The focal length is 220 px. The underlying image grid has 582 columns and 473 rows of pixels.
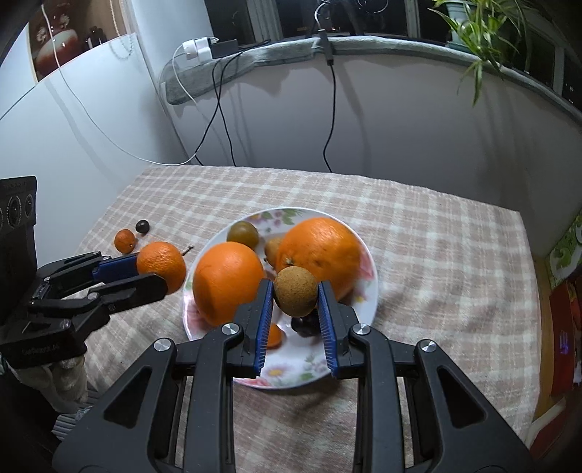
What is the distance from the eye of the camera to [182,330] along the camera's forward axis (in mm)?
197

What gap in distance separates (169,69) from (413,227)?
27.01 inches

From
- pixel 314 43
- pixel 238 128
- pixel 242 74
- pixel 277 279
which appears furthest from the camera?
pixel 238 128

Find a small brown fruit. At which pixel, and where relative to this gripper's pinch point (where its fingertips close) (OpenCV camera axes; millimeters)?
[294,290], offset (0, -6, -19)

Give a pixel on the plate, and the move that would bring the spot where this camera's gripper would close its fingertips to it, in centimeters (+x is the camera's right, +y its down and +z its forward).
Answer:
(367,302), offset (5.8, 2.0, 3.4)

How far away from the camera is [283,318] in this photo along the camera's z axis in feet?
0.629

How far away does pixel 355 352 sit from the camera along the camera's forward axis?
70mm

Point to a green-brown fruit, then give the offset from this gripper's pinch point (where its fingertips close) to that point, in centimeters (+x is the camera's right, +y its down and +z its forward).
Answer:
(242, 232), offset (-4.9, -3.4, 8.2)

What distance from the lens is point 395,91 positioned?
30.3 centimetres

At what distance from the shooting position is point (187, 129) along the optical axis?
21.60 inches

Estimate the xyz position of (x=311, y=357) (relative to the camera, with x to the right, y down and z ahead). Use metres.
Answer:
(0.014, 0.095, 0.147)

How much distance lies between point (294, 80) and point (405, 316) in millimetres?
415

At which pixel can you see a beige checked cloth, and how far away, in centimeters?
[437, 254], 20.5 centimeters

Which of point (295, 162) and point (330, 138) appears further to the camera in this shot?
point (295, 162)

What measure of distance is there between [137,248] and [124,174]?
0.962ft

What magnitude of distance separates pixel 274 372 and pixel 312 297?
0.080 meters

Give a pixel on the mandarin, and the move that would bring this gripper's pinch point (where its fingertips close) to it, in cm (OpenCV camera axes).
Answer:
[161,266], offset (-8.3, -1.4, -0.8)

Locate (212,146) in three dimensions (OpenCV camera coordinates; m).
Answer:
(-0.224, -0.232, 0.567)

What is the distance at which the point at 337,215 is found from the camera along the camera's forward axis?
0.267m

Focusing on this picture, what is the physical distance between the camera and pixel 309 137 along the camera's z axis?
44.8 cm

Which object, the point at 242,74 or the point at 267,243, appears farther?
the point at 242,74

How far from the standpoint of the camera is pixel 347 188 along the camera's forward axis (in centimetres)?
29.5
